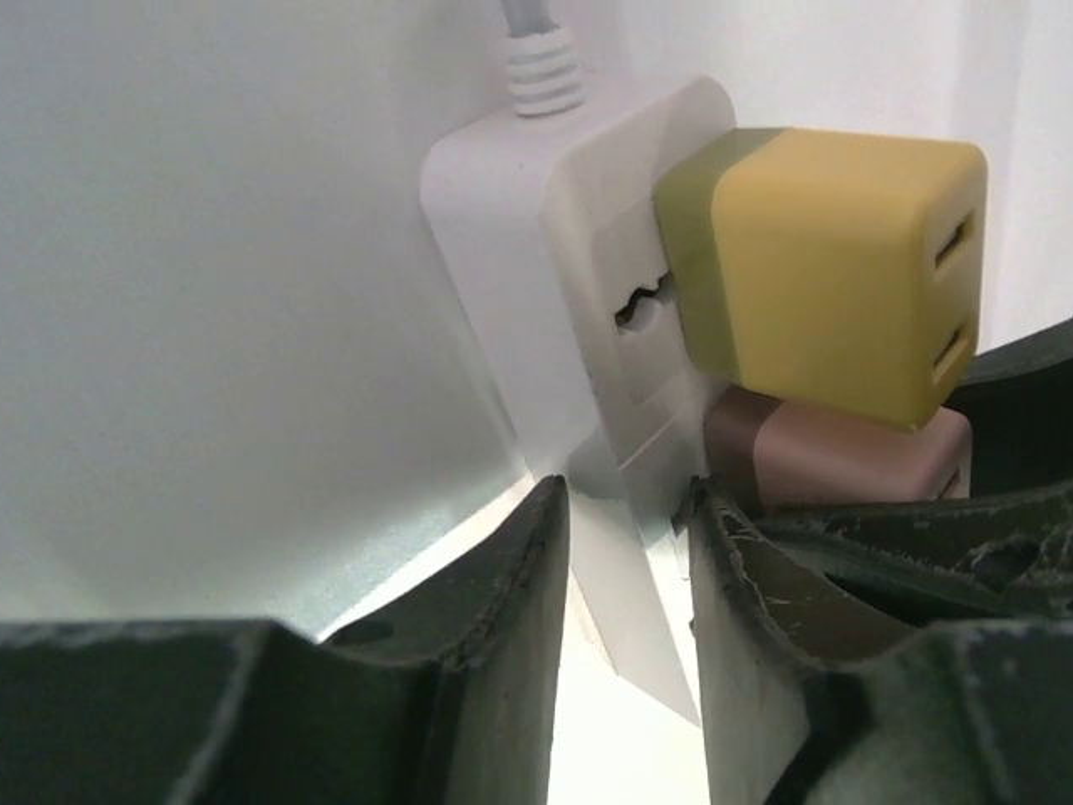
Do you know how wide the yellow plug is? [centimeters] 4.8 cm
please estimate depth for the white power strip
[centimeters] 10.1 cm
